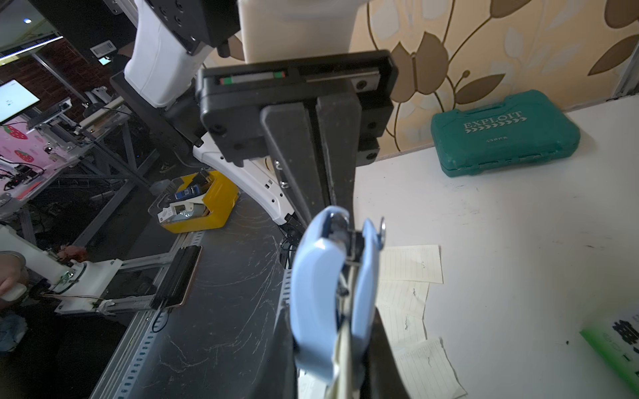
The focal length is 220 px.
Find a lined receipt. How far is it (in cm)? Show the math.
Location: (413, 263)
Endpoints: (411, 246), (411, 280)
Span in pixels = 280 - 246 = 34 px
Physical span ≈ 6.4 cm
Depth = focal length * physical span / span in pixels = 220 * 6.4 / 34 = 41.4 cm
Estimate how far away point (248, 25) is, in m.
0.089
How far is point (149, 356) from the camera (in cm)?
53.0
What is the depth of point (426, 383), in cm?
32.6
